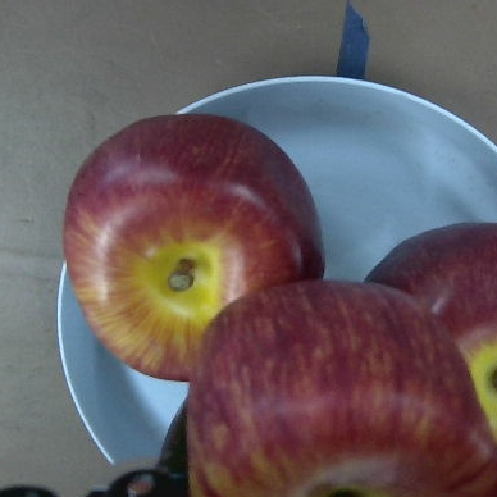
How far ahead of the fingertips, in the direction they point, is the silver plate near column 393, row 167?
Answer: Roughly 0.057 m.
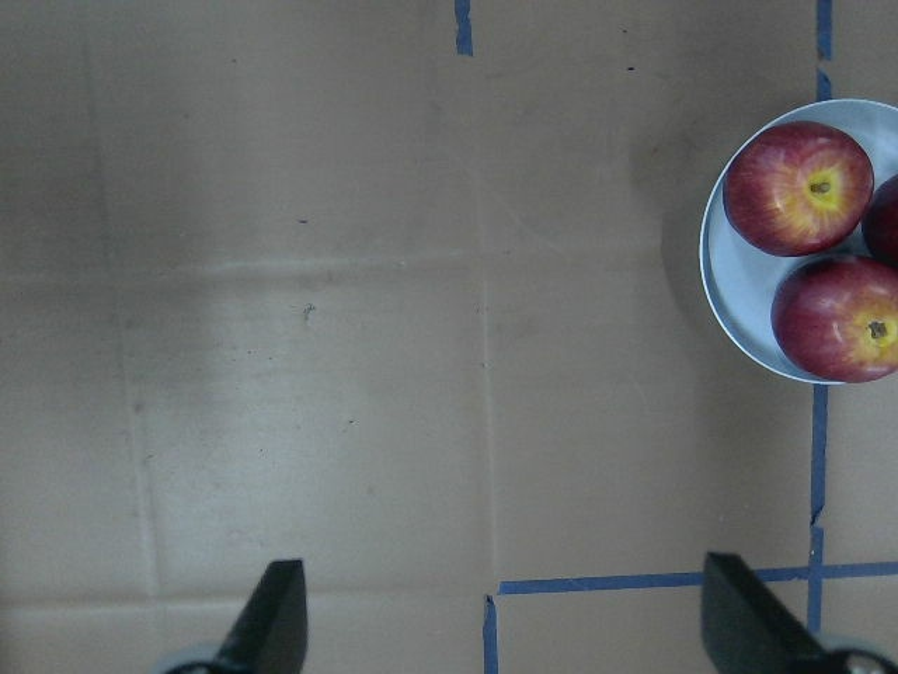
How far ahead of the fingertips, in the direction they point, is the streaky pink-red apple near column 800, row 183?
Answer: Roughly 0.219 m.
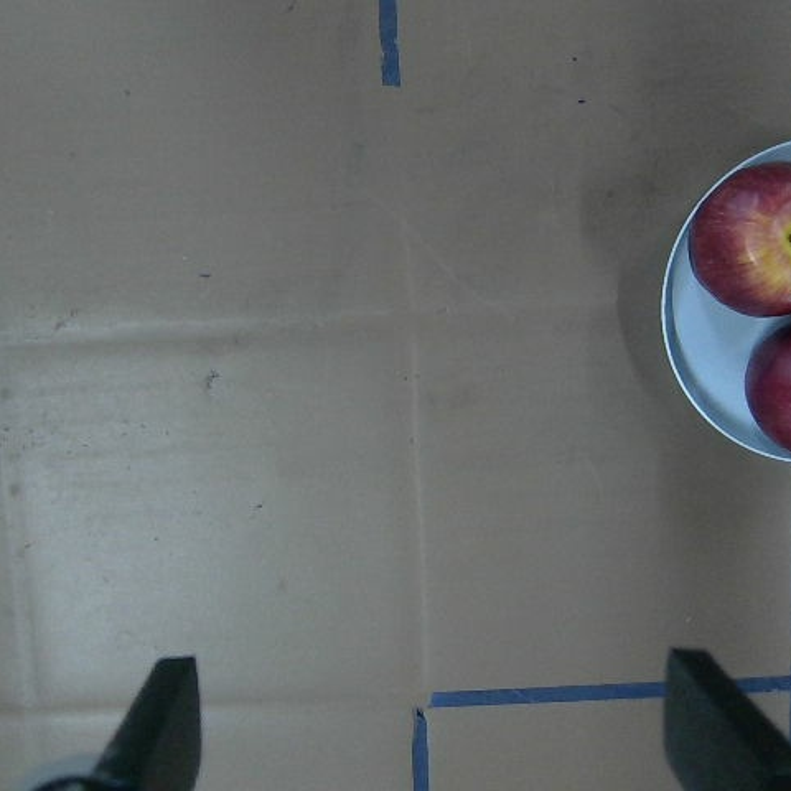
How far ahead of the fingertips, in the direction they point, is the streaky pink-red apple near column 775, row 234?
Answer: Roughly 0.227 m.
